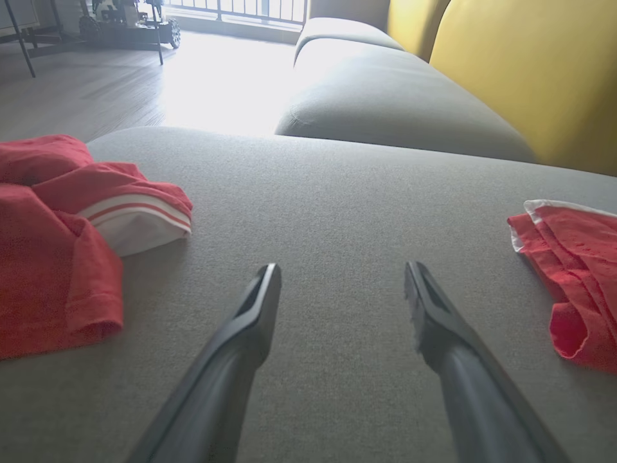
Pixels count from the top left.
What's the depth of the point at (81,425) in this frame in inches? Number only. 6
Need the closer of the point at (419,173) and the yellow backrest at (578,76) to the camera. point at (419,173)
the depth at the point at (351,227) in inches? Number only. 11
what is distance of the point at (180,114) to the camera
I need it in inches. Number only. 60
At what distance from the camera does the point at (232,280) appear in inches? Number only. 9
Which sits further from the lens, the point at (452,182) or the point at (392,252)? point at (452,182)
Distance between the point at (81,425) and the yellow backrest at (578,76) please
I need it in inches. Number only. 35
